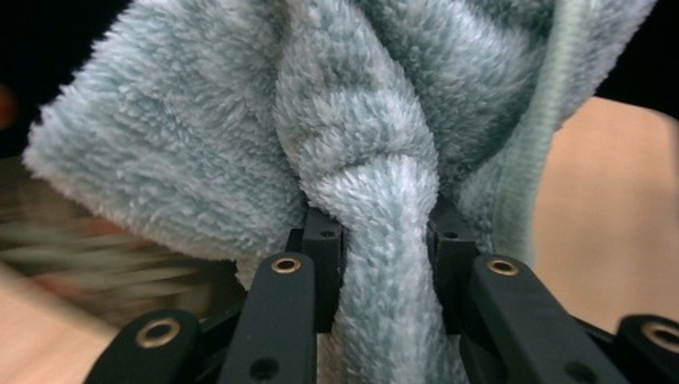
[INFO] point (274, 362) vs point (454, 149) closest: point (274, 362)
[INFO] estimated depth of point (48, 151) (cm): 7.6
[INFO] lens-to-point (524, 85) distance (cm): 8.1
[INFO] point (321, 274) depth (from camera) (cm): 7.7
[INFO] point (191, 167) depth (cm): 8.7
